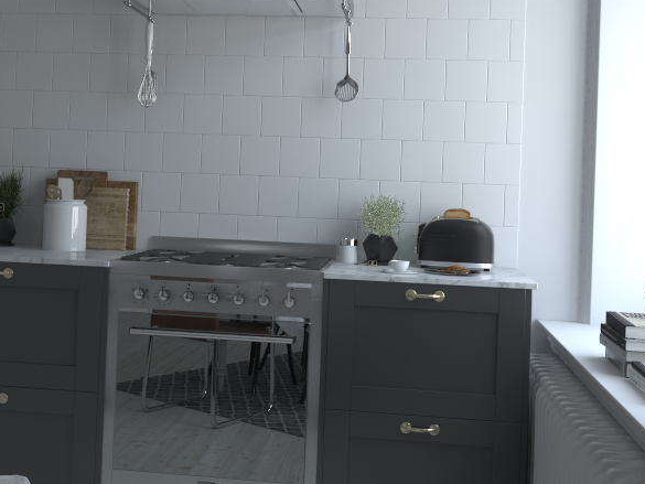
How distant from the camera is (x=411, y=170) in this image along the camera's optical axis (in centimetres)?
401

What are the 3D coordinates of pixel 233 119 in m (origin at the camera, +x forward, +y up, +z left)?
(4.06, 0.51, 0.37)

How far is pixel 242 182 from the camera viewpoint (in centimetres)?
407

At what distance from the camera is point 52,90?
413cm

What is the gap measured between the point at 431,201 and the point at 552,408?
1144 mm

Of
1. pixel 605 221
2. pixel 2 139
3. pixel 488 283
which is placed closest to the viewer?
pixel 488 283

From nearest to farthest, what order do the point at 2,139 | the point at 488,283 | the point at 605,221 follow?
1. the point at 488,283
2. the point at 605,221
3. the point at 2,139

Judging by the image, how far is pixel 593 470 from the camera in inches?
96.3

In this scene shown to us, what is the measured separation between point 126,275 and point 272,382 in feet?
2.13

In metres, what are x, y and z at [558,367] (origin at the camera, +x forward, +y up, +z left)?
(3.59, -0.44, -0.84)

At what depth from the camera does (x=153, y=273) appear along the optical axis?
138 inches

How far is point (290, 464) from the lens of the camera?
350 centimetres

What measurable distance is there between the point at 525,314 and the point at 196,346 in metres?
1.15

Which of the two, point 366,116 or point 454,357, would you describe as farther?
point 366,116

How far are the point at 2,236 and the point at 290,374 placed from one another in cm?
141

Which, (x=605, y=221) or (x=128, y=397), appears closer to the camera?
(x=128, y=397)

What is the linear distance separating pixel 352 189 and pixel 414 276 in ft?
2.29

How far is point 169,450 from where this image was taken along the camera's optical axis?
11.6 ft

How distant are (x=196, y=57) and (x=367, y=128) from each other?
78cm

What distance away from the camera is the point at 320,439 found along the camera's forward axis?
3.48 metres

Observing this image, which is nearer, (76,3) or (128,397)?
(128,397)

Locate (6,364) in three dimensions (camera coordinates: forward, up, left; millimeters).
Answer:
(3562, -449, 1159)

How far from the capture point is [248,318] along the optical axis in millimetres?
3486
